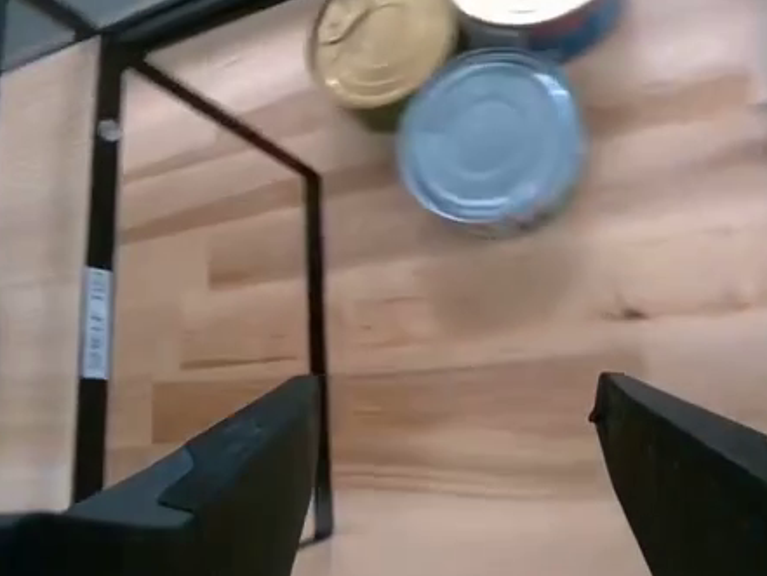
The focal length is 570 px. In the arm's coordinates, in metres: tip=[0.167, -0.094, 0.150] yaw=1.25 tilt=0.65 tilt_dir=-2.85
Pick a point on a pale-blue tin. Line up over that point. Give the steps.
Pale-blue tin: at (489, 136)
Spot straight below the gripper: (580, 396)
Offset right in the image ≈ -0.030 m
Offset up in the image ≈ 0.115 m
Image right, in the arm's axes = (cos(yaw), sin(yaw)) = (cos(1.25), sin(1.25)) = (0.315, 0.949)
Image up, in the arm's axes = (-sin(yaw), cos(yaw)) = (-0.949, 0.315)
Move = offset right × image right + offset up × image up = -0.030 × (0.315, 0.949) + 0.115 × (-0.949, 0.315) = (-0.119, 0.008) m
New position = tip + move = (0.167, -0.094) + (-0.119, 0.008) = (0.048, -0.086) m
Length of the move = √((-0.119)² + 0.008²) = 0.119 m
Lined up already (within 0.02 m)? 0.119 ≥ 0.02, so no
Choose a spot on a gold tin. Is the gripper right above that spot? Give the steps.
Gold tin: at (381, 42)
Spot straight below the gripper: (580, 396)
Offset right in the image ≈ -0.087 m
Offset up in the image ≈ 0.179 m
Image right, in the arm's axes = (cos(yaw), sin(yaw)) = (cos(1.25), sin(1.25)) = (0.315, 0.949)
Image up, in the arm's axes = (-sin(yaw), cos(yaw)) = (-0.949, 0.315)
Move = offset right × image right + offset up × image up = -0.087 × (0.315, 0.949) + 0.179 × (-0.949, 0.315) = (-0.197, -0.026) m
New position = tip + move = (0.167, -0.094) + (-0.197, -0.026) = (-0.030, -0.120) m
Length of the move = √((-0.197)² + (-0.026)²) = 0.199 m
Lined up (within 0.02 m)? 0.199 ≥ 0.02, so no
